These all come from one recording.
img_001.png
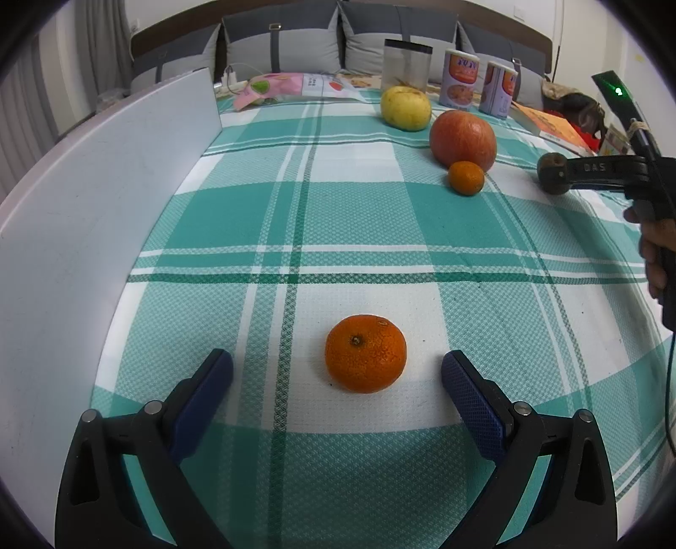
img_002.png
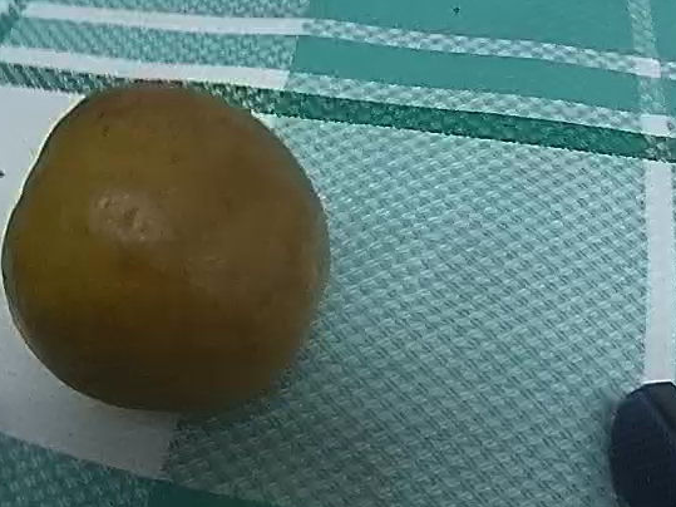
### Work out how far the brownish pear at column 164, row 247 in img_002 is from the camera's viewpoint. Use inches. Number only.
3.7

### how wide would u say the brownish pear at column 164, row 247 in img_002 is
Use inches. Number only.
1.7

